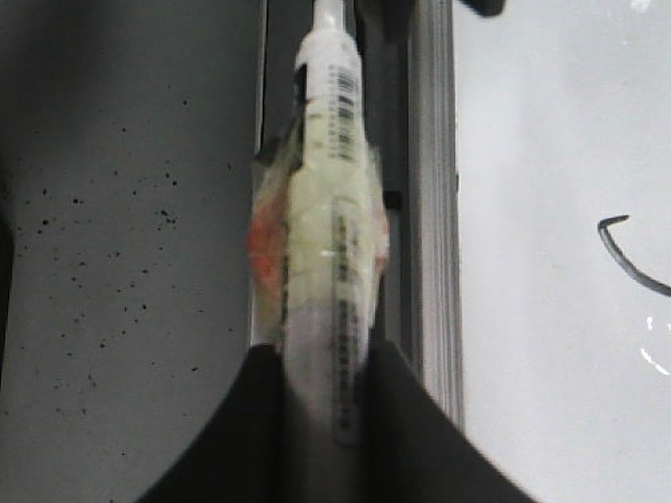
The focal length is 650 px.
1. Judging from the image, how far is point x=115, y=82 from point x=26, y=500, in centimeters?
64.1 cm
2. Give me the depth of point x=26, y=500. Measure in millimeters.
931 mm
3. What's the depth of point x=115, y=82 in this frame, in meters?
1.064 m
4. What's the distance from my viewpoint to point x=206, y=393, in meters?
1.047 m
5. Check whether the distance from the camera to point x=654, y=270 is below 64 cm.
yep
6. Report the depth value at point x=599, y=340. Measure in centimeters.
26.5 cm
